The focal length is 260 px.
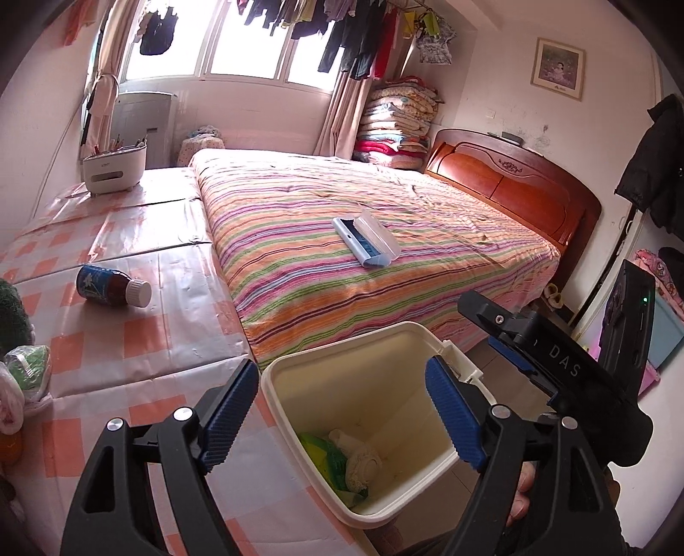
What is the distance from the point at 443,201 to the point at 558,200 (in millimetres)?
1082

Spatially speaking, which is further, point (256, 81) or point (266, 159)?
point (256, 81)

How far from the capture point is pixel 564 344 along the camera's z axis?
9.4 cm

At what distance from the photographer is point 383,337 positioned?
304mm

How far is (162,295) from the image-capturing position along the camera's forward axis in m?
0.266

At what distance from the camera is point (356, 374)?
0.299 m

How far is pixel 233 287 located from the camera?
1.208 feet

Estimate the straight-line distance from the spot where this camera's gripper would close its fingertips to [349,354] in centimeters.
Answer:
14.9

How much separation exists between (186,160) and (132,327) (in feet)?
7.053

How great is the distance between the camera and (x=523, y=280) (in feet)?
2.830

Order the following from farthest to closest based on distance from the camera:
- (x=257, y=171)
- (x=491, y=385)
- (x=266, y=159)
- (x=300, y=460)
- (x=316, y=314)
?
(x=266, y=159) > (x=491, y=385) > (x=257, y=171) > (x=316, y=314) > (x=300, y=460)

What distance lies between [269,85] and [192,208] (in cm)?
238.3

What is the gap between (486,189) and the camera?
1806 millimetres

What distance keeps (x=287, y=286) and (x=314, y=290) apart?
0.036 meters

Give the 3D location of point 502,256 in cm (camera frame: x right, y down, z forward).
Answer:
(52.9, -11.2, 74.5)

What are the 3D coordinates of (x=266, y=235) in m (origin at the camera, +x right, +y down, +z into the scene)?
(-0.131, -0.097, 0.440)

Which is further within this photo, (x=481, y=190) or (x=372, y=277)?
(x=481, y=190)

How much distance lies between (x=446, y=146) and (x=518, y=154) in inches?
29.15

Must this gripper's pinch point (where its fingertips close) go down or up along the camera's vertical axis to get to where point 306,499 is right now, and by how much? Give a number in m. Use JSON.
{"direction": "down", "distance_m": 0.111}

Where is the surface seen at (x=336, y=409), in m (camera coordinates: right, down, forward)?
(-0.007, 0.157, 0.325)

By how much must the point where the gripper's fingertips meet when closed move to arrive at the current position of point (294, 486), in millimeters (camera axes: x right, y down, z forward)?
(-33, 104, 16)

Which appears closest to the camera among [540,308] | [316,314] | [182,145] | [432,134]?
[316,314]

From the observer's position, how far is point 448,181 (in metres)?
2.064

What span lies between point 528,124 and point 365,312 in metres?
2.305

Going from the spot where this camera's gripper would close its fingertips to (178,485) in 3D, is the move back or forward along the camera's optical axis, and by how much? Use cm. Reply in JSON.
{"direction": "back", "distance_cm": 8.9}

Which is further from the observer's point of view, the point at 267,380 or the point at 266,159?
the point at 266,159

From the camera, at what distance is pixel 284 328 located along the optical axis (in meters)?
0.308
